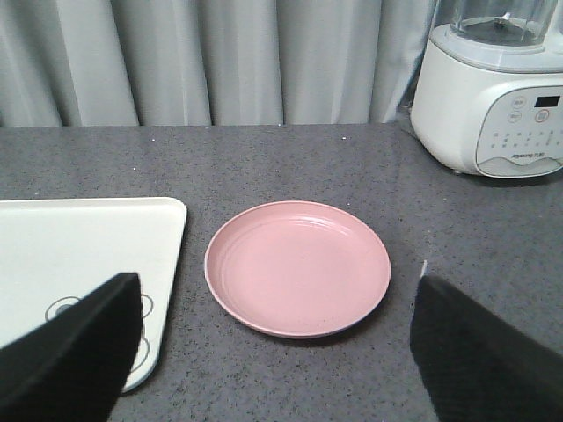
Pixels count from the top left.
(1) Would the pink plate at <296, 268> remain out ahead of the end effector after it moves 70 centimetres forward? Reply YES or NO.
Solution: NO.
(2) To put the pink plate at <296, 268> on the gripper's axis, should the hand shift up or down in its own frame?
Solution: Down.
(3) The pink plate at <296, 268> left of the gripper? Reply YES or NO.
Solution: NO.
